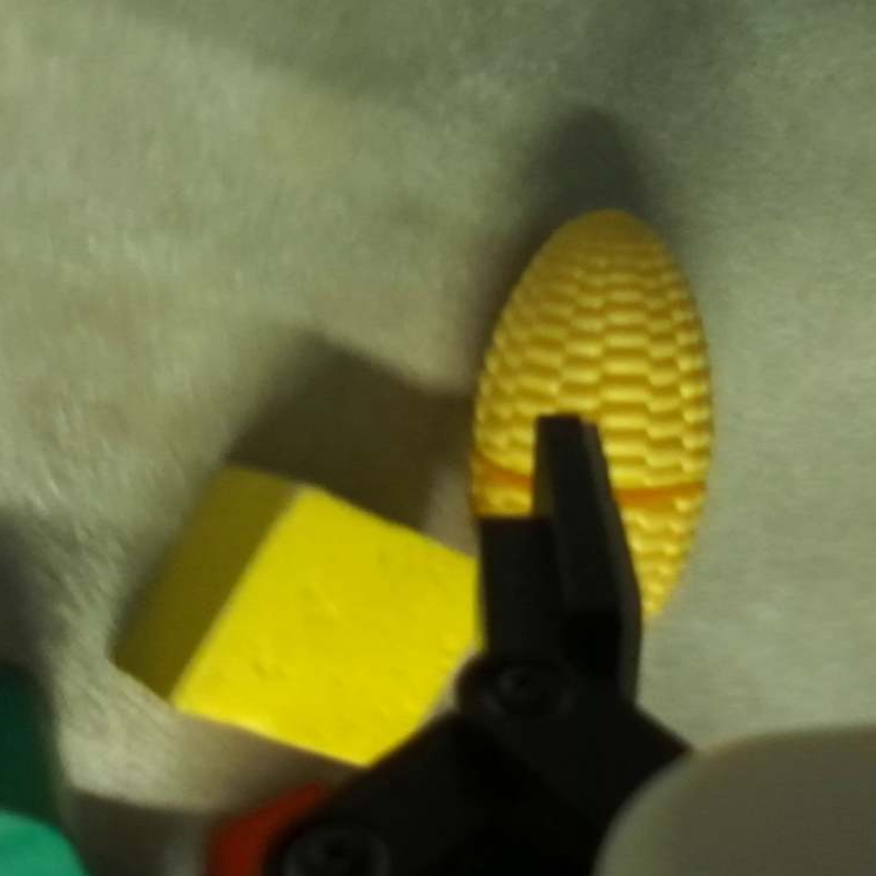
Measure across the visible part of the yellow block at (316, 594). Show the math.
True size ≈ 3.7 cm
Opposite edges: (257, 731), (354, 508)
Size in the image = √((354 − 257)² + (731 − 508)²) = 243 px
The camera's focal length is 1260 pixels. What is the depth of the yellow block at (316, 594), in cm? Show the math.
Depth = focal length × true size / size in the image = 1260 × 3.7 / 243 = 19.2 cm
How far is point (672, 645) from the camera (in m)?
0.249
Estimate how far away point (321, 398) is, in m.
0.202
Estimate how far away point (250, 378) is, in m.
0.196
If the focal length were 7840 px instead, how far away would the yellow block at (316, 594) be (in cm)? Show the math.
Depth = focal length × true size / size in the image = 7840 × 3.7 / 243 = 119.4 cm
